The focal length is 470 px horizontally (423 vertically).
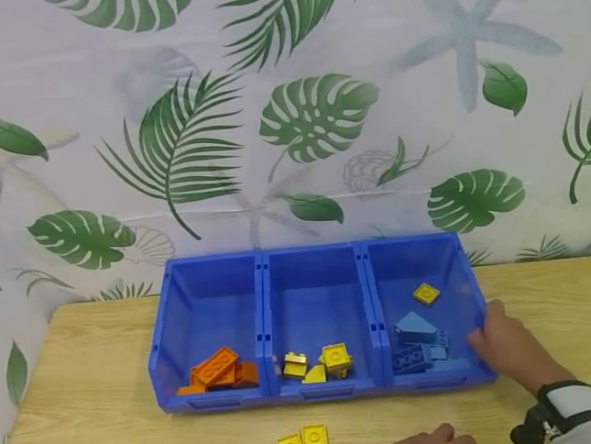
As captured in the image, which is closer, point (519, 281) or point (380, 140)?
point (380, 140)

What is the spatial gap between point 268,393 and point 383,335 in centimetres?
17.5

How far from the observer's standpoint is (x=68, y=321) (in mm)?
818

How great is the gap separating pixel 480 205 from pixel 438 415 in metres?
0.344

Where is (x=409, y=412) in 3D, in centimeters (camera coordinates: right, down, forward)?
(15.7, 29.2, 64.0)

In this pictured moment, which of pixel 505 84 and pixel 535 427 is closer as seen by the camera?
pixel 535 427

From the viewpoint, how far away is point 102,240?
72.5cm

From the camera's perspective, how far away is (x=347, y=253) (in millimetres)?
795

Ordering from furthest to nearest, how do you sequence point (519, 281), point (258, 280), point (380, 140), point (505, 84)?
point (519, 281), point (258, 280), point (380, 140), point (505, 84)

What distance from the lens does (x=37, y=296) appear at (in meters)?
0.812

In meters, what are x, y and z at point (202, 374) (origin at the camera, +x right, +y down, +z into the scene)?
(-0.134, 0.243, 0.673)

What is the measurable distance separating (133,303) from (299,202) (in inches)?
14.94

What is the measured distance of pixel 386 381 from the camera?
2.018 ft

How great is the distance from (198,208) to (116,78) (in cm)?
22.9

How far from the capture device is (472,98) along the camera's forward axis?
575 millimetres

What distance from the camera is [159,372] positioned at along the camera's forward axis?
0.628m

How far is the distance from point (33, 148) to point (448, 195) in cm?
55.7

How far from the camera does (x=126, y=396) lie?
0.707 meters

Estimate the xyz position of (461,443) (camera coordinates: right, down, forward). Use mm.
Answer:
(198, 293, 548)

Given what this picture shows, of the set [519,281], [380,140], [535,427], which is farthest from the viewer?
[519,281]

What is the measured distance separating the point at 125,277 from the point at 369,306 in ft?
1.369

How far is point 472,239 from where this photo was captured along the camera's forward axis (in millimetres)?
775

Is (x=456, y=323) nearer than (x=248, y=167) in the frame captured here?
No
